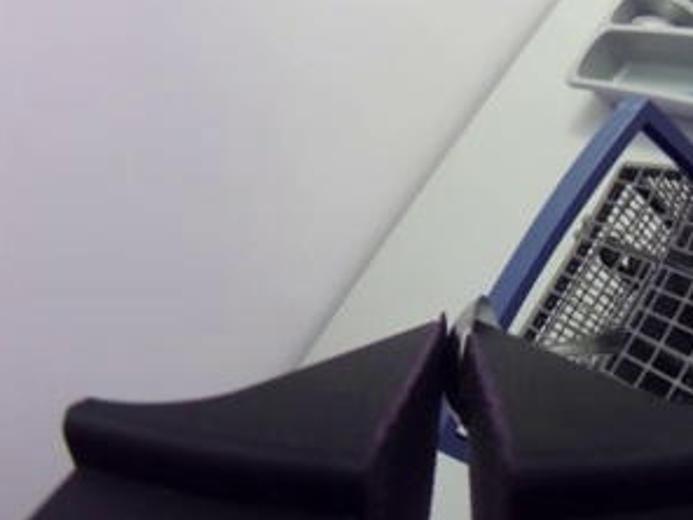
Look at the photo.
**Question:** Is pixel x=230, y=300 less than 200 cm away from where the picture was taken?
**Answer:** yes

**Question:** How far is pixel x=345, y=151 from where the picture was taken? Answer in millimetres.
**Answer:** Estimated at 755 mm.

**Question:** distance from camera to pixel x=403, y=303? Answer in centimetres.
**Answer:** I'd say 69.2 cm.

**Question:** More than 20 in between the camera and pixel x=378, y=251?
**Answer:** yes

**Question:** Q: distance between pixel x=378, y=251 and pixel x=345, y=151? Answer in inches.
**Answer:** About 6.6 in.

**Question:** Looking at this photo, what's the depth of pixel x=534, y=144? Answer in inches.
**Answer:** It's about 24.3 in away.

